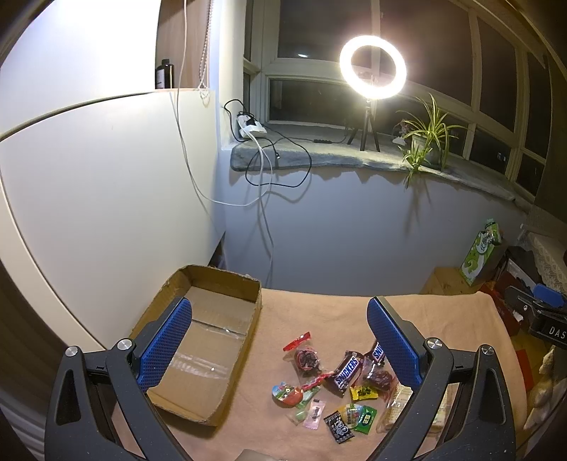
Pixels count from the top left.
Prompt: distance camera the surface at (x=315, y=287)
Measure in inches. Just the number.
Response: 37.7

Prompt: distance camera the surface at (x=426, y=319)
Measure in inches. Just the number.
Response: 14.2

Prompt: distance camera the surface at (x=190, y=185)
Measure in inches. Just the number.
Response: 20.2

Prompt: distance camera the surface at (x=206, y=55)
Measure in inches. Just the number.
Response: 18.3

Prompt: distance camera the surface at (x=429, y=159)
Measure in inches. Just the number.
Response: 26.8

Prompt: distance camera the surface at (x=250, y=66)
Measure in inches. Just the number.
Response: 35.7

